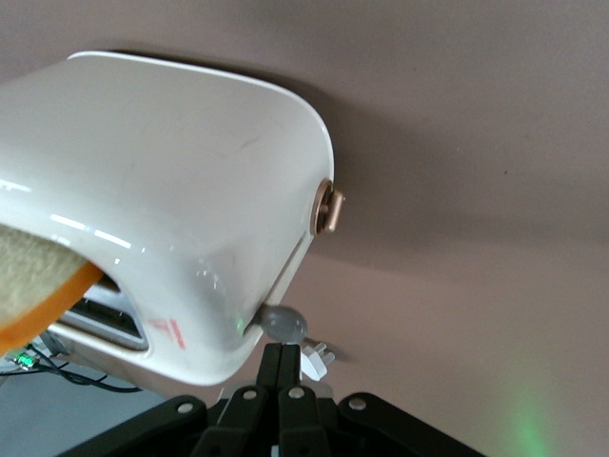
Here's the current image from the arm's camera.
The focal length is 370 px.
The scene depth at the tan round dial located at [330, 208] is 248 mm.
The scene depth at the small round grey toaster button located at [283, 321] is 175 mm.
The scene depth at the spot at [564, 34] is 184 mm.
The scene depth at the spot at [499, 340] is 331 mm.
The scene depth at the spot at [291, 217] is 203 mm.
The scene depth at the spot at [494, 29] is 192 mm.
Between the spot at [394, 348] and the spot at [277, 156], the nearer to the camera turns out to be the spot at [277, 156].
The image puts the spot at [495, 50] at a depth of 198 mm.
